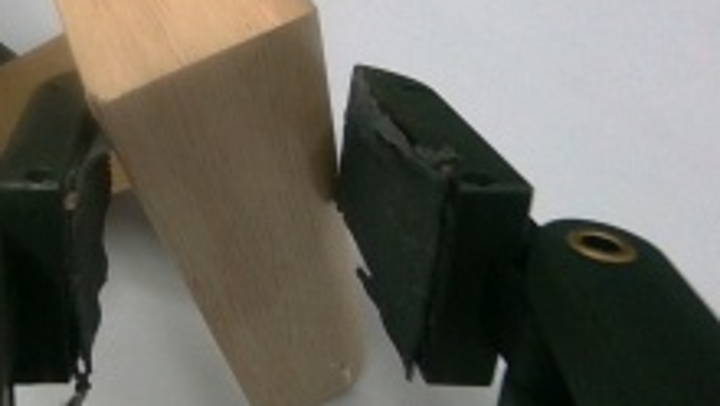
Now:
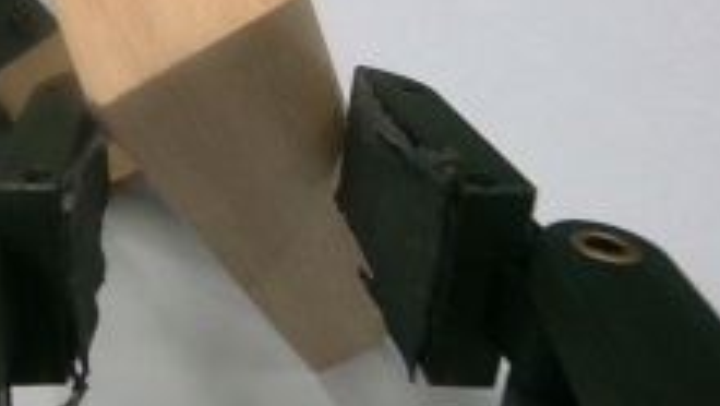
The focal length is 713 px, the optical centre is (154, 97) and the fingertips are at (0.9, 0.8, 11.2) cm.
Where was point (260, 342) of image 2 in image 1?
[217, 392]
